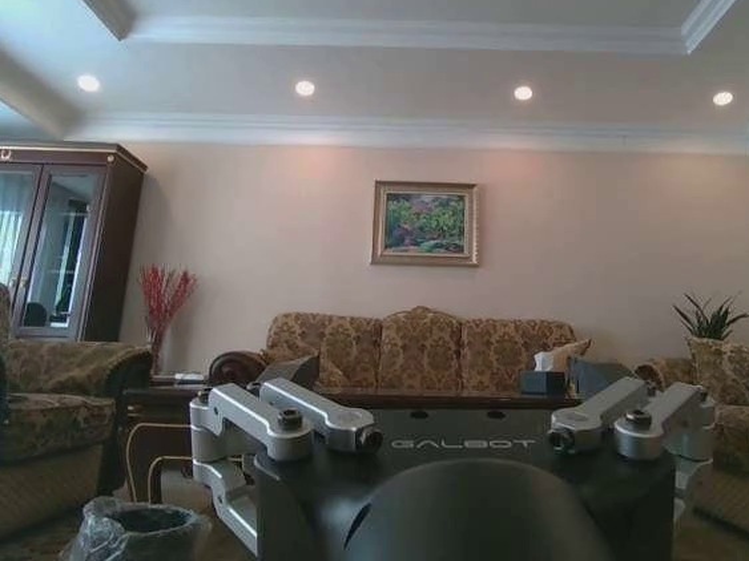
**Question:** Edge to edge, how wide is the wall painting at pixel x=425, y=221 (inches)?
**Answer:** ~30.2 inches.

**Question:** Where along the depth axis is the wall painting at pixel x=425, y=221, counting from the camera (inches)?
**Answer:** ~152.0 inches.

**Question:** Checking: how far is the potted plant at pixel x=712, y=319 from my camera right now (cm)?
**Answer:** ~340.5 centimeters.

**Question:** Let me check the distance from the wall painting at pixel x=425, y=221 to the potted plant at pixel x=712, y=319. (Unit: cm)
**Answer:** ~205.8 centimeters.

